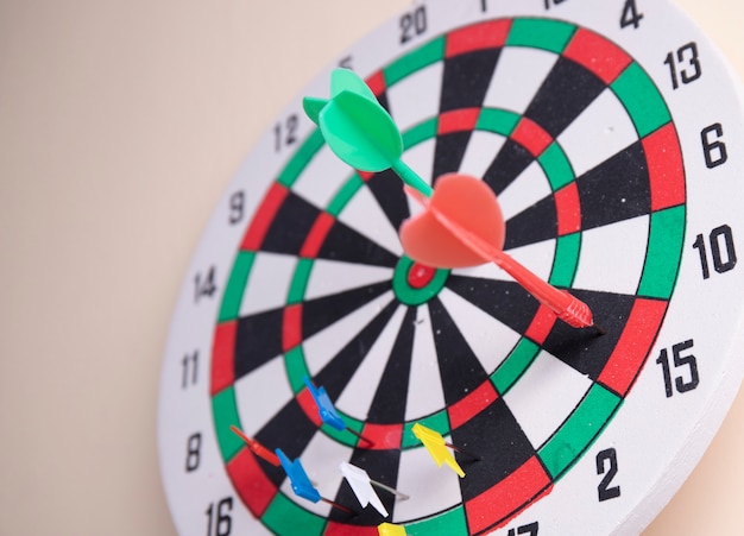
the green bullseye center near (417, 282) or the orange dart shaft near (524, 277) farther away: The green bullseye center
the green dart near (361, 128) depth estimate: 55.8 centimeters
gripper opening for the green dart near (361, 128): 2.3 centimeters
